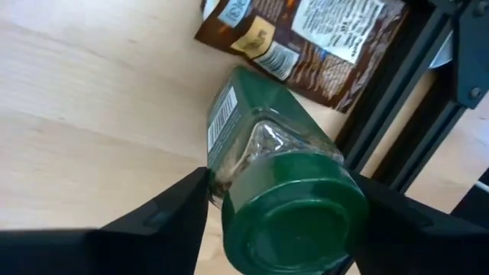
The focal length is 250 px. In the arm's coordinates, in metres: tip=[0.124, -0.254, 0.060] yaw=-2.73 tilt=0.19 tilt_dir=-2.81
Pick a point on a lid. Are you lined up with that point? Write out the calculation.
Lid: pixel (294, 221)
Spot straight below the gripper: (268, 179)
Error right in the picture ≈ -0.004 m
Error up in the picture ≈ 0.011 m, ignoring height (the point only appears below the landing spot because of the viewpoint)
Picture right, in the arm's axes = (cos(yaw), sin(yaw)) = (cos(-2.73), sin(-2.73)) = (-0.916, -0.400)
Picture up, in the arm's axes = (-sin(yaw), cos(yaw)) = (0.400, -0.916)
Move = error right × picture right + error up × picture up = -0.004 × (-0.916, -0.400) + 0.011 × (0.400, -0.916) = (0.008, -0.008) m
Target = tip + move = (0.124, -0.254) + (0.008, -0.008) = (0.132, -0.262) m
Distance to move = √(0.008² + (-0.008)²) = 0.011 m
Lined up (within 0.02 m)? 0.011 < 0.02, so yes
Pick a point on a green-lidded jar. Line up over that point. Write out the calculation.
Green-lidded jar: pixel (260, 153)
Spot straight below the gripper: (268, 179)
Error right in the picture ≈ -0.009 m
Error up in the picture ≈ 0.022 m
Picture right, in the arm's axes = (cos(yaw), sin(yaw)) = (cos(-2.73), sin(-2.73)) = (-0.916, -0.400)
Picture up, in the arm's axes = (-sin(yaw), cos(yaw)) = (0.400, -0.916)
Move = error right × picture right + error up × picture up = -0.009 × (-0.916, -0.400) + 0.022 × (0.400, -0.916) = (0.017, -0.017) m
Target = tip + move = (0.124, -0.254) + (0.017, -0.017) = (0.141, -0.271) m
Distance to move = √(0.017² + (-0.017)²) = 0.024 m
Already lined up (within 0.02 m)? 0.024 ≥ 0.02, so no
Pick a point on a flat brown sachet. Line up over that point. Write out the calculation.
Flat brown sachet: pixel (328, 38)
Spot straight below the gripper: (268, 179)
Error right in the picture ≈ 0.056 m
Error up in the picture ≈ 0.058 m
Picture right, in the arm's axes = (cos(yaw), sin(yaw)) = (cos(-2.73), sin(-2.73)) = (-0.916, -0.400)
Picture up, in the arm's axes = (-sin(yaw), cos(yaw)) = (0.400, -0.916)
Move = error right × picture right + error up × picture up = 0.056 × (-0.916, -0.400) + 0.058 × (0.400, -0.916) = (-0.028, -0.076) m
Target = tip + move = (0.124, -0.254) + (-0.028, -0.076) = (0.096, -0.330) m
Distance to move = √((-0.028)² + (-0.076)²) = 0.081 m
Already lined up (within 0.02 m)? 0.081 ≥ 0.02, so no
